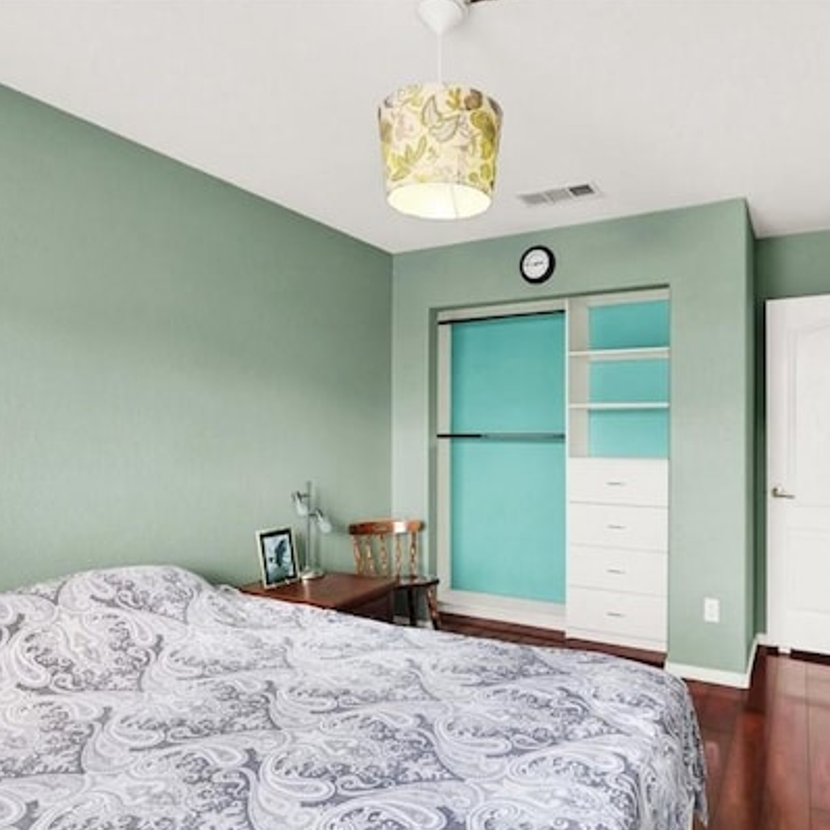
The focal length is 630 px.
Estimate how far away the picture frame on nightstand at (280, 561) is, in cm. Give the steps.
Edge pixels: (273, 528), (281, 585)
True span ≈ 29.1 cm
Span in the image = √((281 − 273)² + (585 − 528)²) = 58 px
Distance from the camera = focal length × true span ÷ span in the image = 630 × 29.1 ÷ 58 = 316.1 cm
